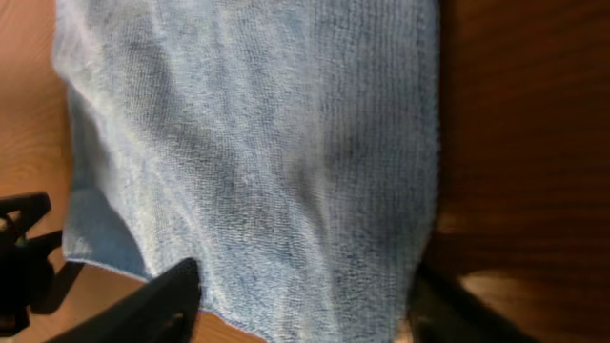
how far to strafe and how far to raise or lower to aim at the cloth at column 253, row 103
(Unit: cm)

Left 2.0 cm, then up 4.4 cm.

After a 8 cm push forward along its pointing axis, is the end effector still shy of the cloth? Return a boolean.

False

